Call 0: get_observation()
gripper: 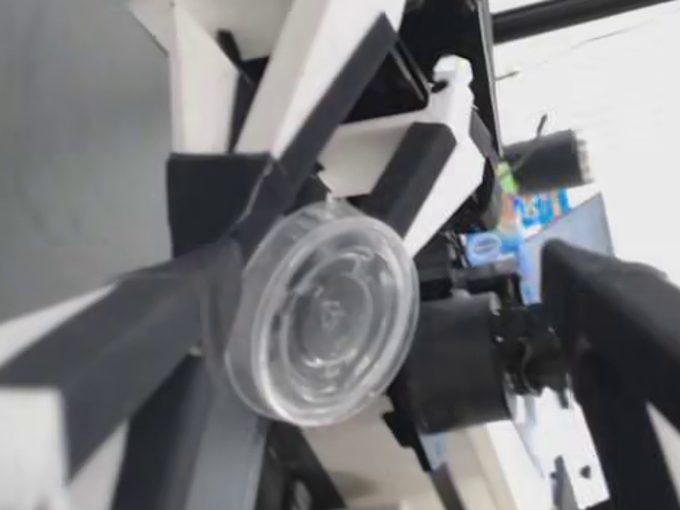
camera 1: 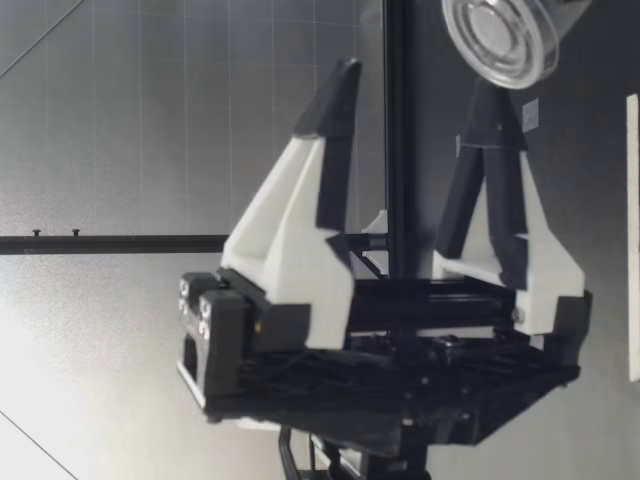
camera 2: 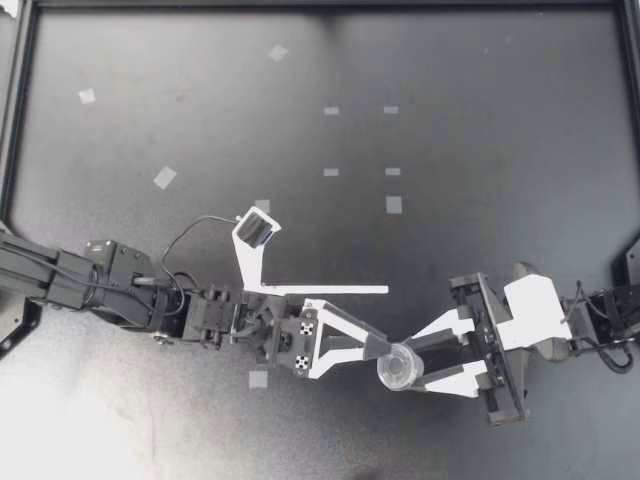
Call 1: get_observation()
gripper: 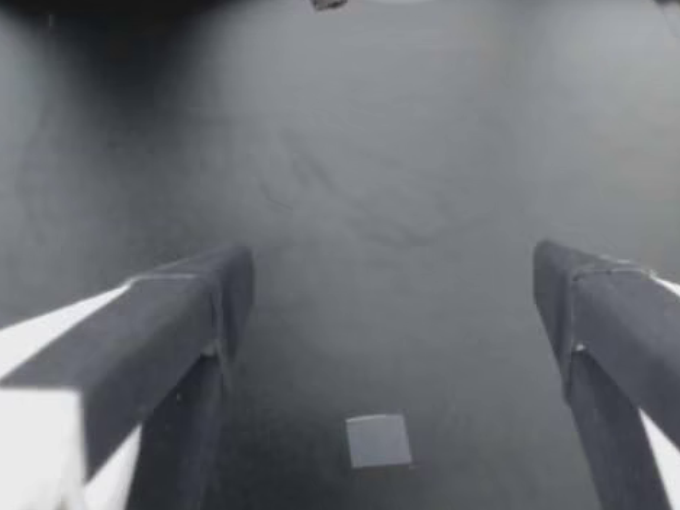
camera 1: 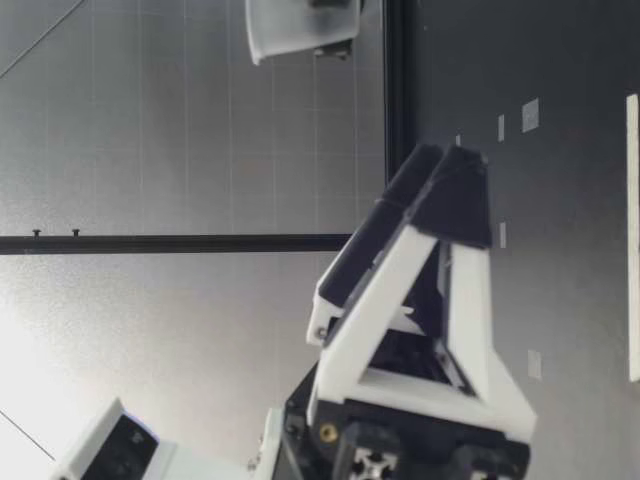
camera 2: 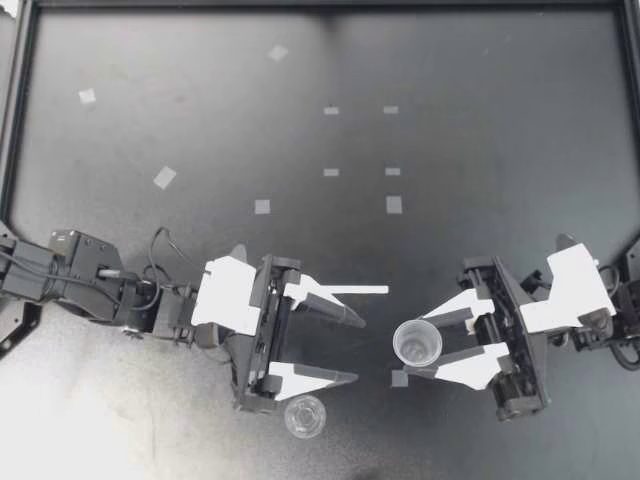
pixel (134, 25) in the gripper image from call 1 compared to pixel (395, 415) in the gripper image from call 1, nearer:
pixel (395, 415) in the gripper image from call 1
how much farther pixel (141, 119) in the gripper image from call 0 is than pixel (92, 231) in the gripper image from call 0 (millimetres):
50
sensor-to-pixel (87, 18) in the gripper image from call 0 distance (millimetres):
352
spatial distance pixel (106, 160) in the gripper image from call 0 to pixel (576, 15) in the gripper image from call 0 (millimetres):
434
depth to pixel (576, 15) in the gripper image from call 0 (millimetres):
663
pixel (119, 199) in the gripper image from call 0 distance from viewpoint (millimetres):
348
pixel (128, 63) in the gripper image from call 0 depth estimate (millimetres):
375
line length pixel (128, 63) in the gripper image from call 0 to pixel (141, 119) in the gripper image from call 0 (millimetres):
23
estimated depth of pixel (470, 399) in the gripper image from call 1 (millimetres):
295
